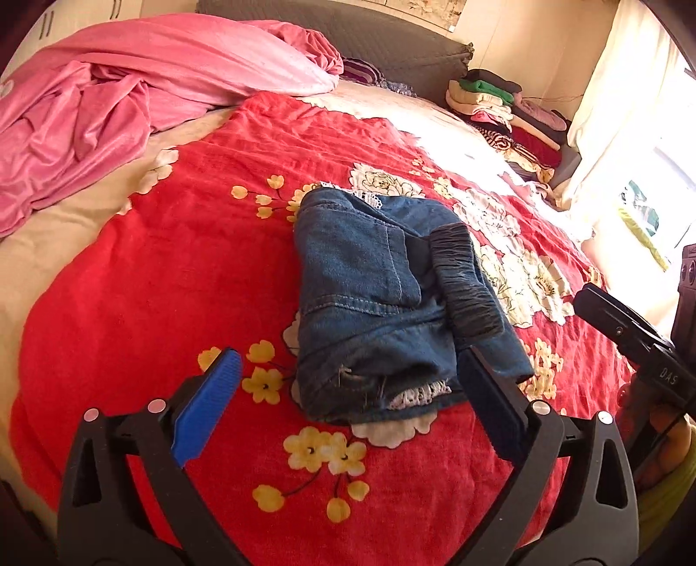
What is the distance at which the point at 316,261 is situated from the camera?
15.5 cm

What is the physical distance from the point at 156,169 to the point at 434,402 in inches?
13.43

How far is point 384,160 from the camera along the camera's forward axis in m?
0.420

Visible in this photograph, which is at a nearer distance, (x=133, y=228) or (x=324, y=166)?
(x=133, y=228)

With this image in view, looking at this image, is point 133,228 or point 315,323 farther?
point 133,228

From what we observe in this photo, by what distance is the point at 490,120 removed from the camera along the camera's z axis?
4.299 feet

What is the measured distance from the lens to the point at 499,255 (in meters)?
0.329

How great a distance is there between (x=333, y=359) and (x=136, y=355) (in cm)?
12.7

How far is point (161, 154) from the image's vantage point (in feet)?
0.752

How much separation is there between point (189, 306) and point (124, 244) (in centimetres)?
10.5

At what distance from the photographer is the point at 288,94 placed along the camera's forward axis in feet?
2.007

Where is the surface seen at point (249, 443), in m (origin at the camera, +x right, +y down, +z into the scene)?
(-0.054, 0.091, 0.121)

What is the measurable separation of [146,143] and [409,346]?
0.446 meters

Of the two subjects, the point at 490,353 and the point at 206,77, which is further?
the point at 206,77

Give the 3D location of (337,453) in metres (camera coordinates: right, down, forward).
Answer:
(-0.006, 0.102, 0.133)

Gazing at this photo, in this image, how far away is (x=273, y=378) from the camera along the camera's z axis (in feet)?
0.484

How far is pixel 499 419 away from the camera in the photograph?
69mm

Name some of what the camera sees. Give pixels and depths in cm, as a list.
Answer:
- red flowered blanket (131, 305): 14.5 cm
- denim pants (374, 305): 14.5 cm
